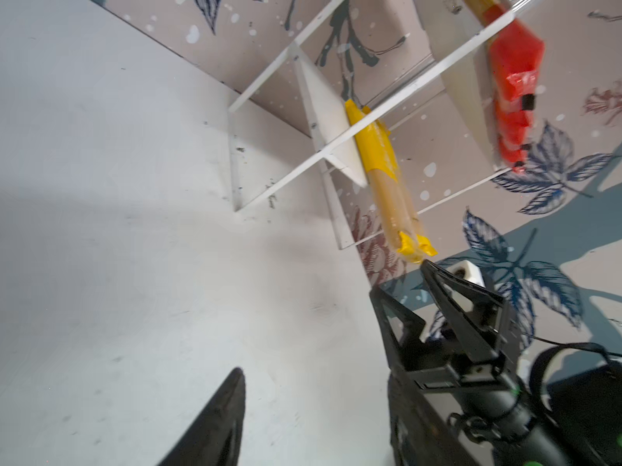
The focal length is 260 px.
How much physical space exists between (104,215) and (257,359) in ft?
0.696

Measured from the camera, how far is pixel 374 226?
0.730m

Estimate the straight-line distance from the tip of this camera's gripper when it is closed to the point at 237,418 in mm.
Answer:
27

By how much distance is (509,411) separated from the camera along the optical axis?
0.221 meters

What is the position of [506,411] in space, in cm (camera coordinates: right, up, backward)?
(16.6, -14.2, -22.2)

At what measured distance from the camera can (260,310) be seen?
34.8 centimetres

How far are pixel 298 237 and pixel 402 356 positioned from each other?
273mm

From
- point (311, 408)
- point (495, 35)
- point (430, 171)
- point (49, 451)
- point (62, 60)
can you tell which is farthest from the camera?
point (430, 171)

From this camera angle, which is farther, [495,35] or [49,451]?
[495,35]

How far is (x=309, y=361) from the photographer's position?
38.1 centimetres

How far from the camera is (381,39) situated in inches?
22.32

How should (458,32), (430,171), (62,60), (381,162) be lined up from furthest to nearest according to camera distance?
(430,171)
(381,162)
(62,60)
(458,32)

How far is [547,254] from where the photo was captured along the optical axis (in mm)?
512

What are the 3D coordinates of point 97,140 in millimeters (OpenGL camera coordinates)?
(-217, 88, -268)

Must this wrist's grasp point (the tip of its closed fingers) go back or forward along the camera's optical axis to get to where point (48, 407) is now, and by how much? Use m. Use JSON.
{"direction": "forward", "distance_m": 0.081}

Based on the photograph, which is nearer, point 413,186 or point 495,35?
point 495,35

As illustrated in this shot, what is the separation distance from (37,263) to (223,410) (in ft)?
0.712

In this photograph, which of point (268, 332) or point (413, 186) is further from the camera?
point (413, 186)

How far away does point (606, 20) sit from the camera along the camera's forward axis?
477 millimetres

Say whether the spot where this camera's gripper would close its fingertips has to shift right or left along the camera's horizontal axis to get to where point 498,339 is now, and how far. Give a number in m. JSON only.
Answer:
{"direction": "right", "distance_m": 0.144}

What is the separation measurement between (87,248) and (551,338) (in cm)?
73.9

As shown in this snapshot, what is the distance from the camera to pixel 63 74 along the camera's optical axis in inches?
10.48

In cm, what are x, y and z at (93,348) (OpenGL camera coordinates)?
(-16.5, -8.2, -20.4)

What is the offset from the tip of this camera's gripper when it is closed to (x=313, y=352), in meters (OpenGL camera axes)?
(0.004, -0.118, -0.300)

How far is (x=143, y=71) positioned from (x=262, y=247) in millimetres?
275

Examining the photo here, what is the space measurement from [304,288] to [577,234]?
524 millimetres

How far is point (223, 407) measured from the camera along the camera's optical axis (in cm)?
7.5
